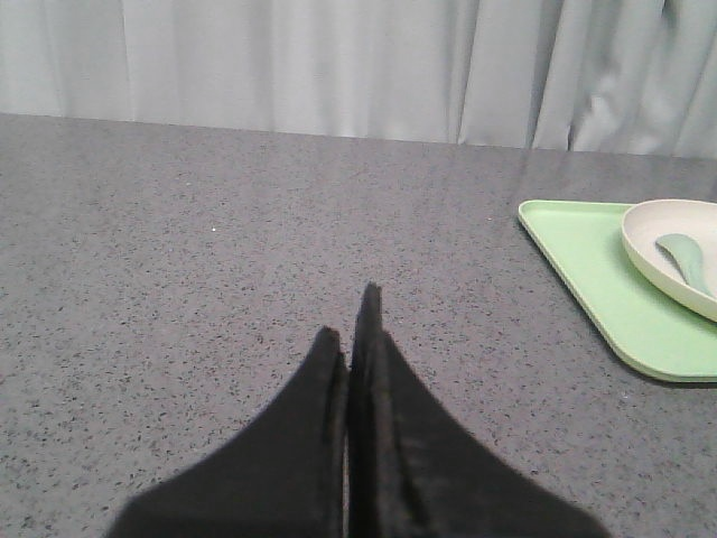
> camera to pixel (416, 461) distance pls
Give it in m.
Maybe 0.071 m.
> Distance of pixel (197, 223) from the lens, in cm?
It's about 52.3 cm away.
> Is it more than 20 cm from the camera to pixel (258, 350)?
yep
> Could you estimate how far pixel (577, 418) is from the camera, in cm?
Pixel (577, 418) sits about 34.8 cm away.
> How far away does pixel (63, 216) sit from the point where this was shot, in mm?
Its depth is about 510 mm.
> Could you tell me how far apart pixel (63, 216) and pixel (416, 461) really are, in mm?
Close to 524 mm.
